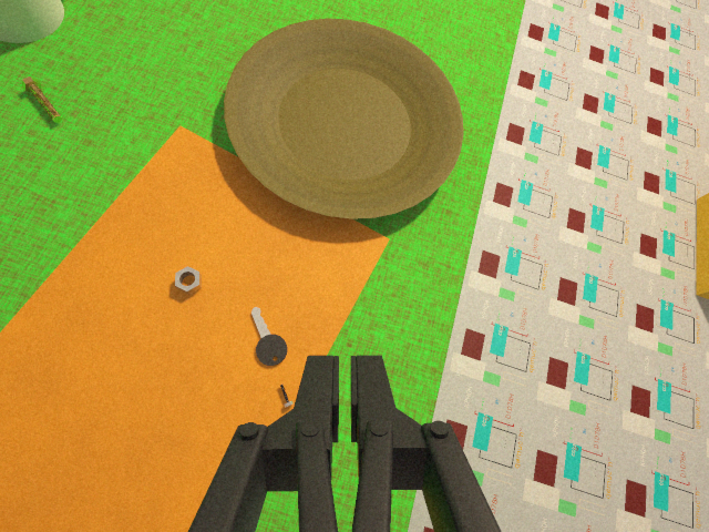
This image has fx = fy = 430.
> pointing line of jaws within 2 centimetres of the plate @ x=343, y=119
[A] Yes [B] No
[B] No
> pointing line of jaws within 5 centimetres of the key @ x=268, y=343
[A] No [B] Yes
[A] No
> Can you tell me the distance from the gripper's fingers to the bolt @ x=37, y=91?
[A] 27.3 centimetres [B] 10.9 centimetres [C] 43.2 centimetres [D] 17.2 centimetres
[C] 43.2 centimetres
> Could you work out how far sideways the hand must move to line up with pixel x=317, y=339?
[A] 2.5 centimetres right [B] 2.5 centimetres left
[B] 2.5 centimetres left
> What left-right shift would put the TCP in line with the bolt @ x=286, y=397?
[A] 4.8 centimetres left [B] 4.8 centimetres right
[A] 4.8 centimetres left
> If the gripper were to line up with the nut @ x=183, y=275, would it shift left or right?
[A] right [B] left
[B] left
